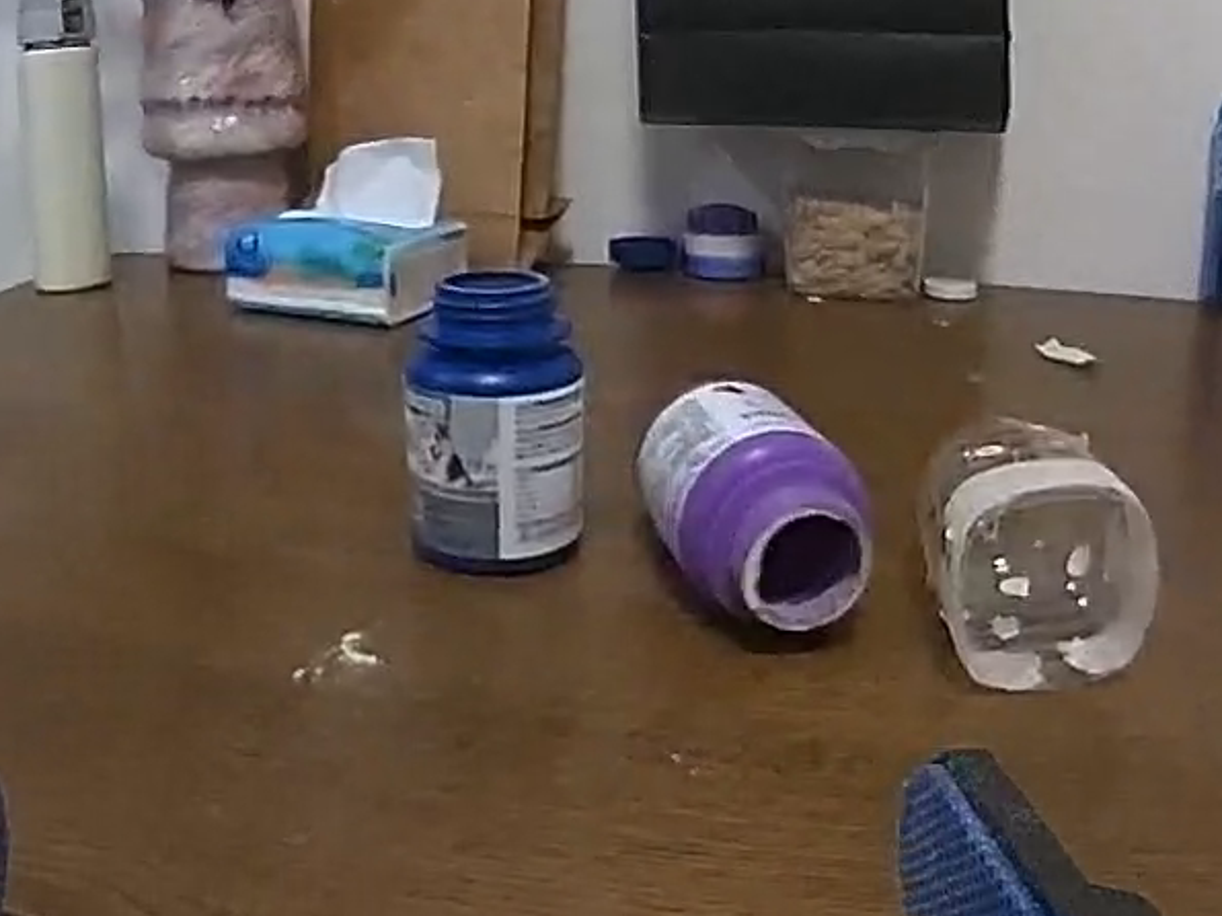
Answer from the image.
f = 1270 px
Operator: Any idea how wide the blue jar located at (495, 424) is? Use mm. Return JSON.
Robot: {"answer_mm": 61}
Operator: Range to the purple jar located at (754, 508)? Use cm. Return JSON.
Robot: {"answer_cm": 36.0}
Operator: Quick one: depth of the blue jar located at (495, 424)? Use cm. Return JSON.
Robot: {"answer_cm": 41.6}
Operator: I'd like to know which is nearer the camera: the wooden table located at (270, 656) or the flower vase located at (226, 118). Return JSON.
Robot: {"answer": "wooden table"}
